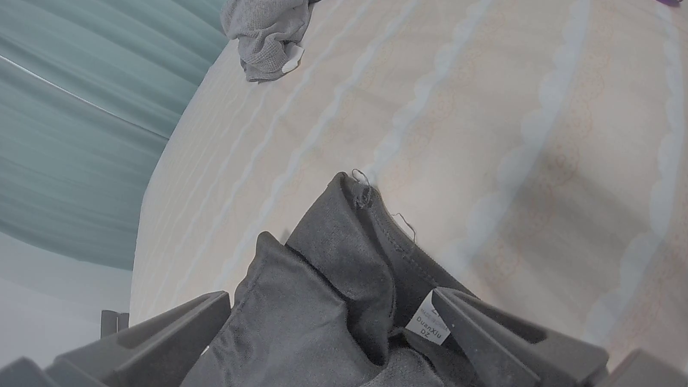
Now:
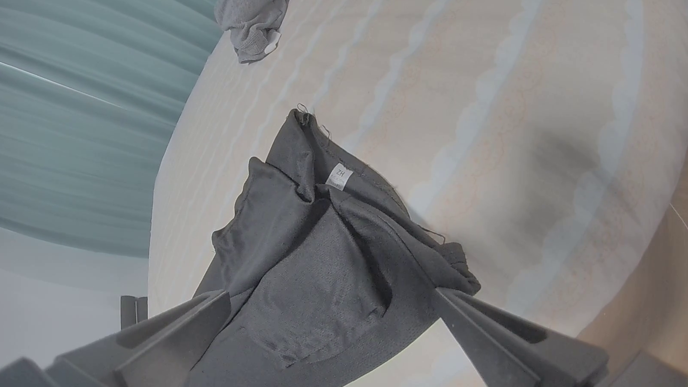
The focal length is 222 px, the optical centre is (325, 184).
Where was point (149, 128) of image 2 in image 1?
[143, 138]
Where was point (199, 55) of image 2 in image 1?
[202, 66]
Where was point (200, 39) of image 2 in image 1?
[204, 49]
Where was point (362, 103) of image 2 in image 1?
[474, 191]
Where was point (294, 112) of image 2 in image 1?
[341, 179]
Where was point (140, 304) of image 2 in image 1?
[121, 320]
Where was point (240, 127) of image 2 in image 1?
[245, 169]
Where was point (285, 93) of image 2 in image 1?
[318, 136]
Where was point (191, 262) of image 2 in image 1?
hidden
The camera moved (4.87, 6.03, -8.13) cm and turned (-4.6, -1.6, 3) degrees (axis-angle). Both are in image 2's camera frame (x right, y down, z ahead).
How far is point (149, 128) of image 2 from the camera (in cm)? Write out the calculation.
In image 1: (143, 138)
Lens distortion: too large to triangulate
Depth ≈ 133.5 cm
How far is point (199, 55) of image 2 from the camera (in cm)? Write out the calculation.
In image 1: (202, 66)
Lens distortion: too large to triangulate
Depth ≈ 122.7 cm
